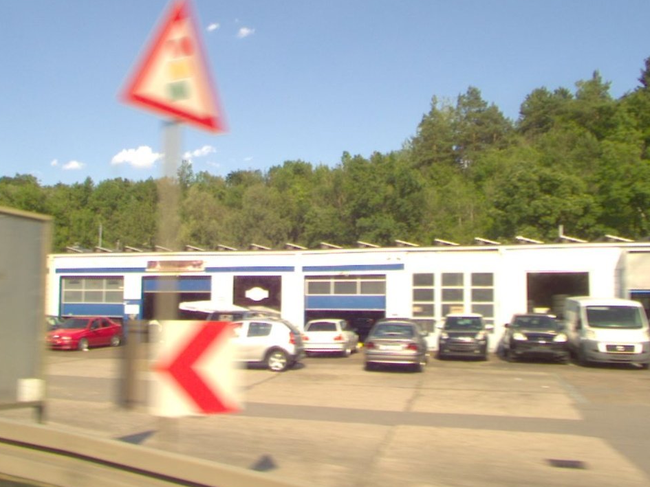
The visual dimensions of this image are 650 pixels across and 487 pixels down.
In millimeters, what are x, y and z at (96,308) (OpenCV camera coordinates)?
(-11540, 3157, 33022)

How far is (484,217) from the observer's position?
75.8 m

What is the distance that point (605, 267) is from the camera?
2792 cm

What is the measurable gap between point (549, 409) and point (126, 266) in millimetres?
23302

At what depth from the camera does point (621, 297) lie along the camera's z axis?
27702 mm

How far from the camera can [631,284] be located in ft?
91.2

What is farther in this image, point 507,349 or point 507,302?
point 507,302

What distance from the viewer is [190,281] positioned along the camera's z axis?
32.1 metres

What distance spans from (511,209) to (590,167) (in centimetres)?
1767

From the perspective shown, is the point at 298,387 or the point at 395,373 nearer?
the point at 298,387

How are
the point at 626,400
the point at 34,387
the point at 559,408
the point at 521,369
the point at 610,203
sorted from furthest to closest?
1. the point at 610,203
2. the point at 521,369
3. the point at 626,400
4. the point at 559,408
5. the point at 34,387

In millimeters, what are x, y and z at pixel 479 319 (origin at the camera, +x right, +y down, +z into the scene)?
(6375, 3091, 28796)

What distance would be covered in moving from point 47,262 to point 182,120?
350cm

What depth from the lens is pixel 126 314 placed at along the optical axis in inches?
1272

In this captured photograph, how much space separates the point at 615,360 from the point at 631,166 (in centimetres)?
4214

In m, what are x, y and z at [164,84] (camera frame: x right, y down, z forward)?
(-0.91, -0.86, 3.78)

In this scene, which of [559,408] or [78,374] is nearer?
[559,408]

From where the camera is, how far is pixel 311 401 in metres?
14.8

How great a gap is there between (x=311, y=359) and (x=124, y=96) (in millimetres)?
21860

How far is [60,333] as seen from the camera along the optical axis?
27189 mm

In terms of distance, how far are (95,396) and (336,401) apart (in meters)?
5.33

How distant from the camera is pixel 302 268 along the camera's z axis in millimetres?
30621

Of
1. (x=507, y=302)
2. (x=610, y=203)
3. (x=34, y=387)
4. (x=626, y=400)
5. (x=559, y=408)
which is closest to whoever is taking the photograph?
(x=34, y=387)
